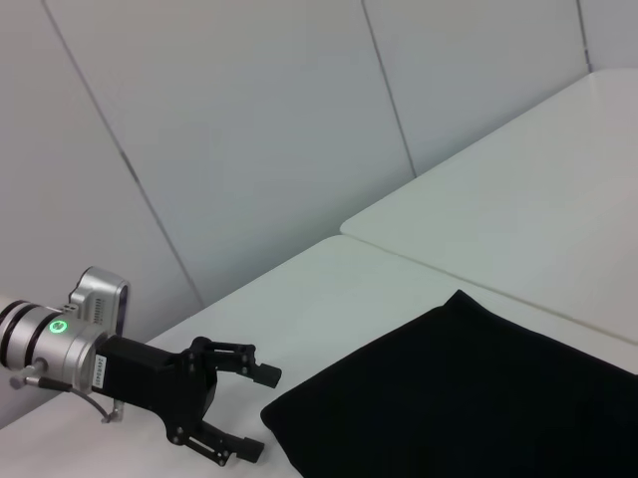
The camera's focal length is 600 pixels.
The front-to-back separation from the spot at (66, 242) back to the spot at (612, 46) is 229 mm.
Of the spot at (234, 331) and the spot at (588, 60), the one nearer the lens is the spot at (234, 331).
Measured from the camera, the closer of the spot at (535, 458) and the spot at (535, 206) is the spot at (535, 458).
The spot at (155, 274) has a depth from the camera of 844 mm.
A string stretched from the spot at (155, 274) to the spot at (535, 458) would measure 583 mm.
The straight-line distance between the spot at (535, 206) and the spot at (612, 46) is 456 mm.
